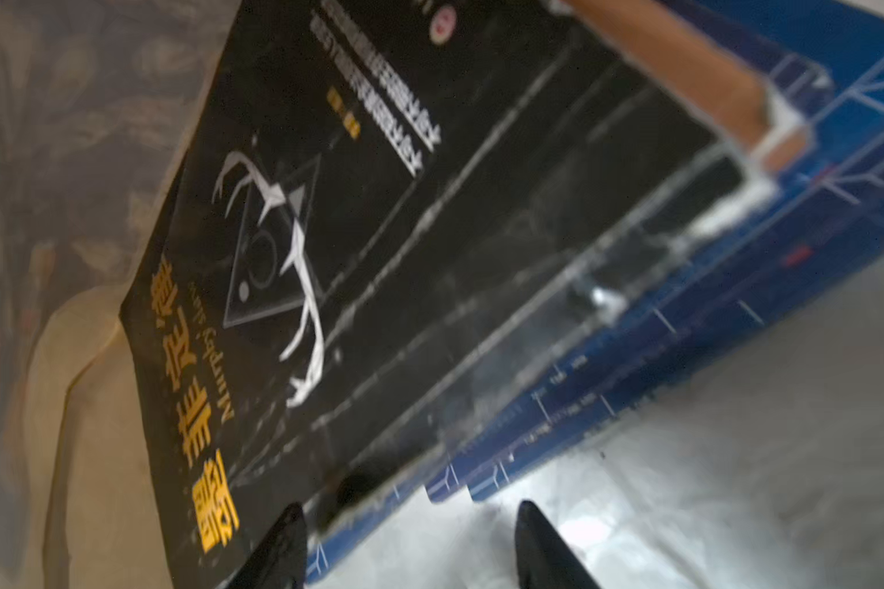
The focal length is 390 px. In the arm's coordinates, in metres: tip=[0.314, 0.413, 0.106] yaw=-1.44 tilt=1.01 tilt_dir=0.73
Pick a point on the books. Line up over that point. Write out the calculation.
Books: pixel (403, 229)
Going straight down, the gripper lands at: (412, 523)
Gap right in the picture ≈ 0.017 m, ignoring height (the point only appears left of the landing spot because of the viewpoint)
Gap up in the picture ≈ 0.060 m
Picture right, in the arm's axes = (cos(yaw), sin(yaw)) = (cos(-1.44), sin(-1.44)) = (0.130, -0.991)
Picture up, in the arm's axes = (-sin(yaw), cos(yaw)) = (0.991, 0.130)
Move = gap right × picture right + gap up × picture up = 0.017 × (0.130, -0.991) + 0.060 × (0.991, 0.130) = (0.062, -0.009) m
New position = tip + move = (0.314, 0.413) + (0.062, -0.009) = (0.376, 0.404) m
Distance to move = √(0.062² + (-0.009)²) = 0.063 m
Lined up already (within 0.02 m)? 0.063 ≥ 0.02, so no
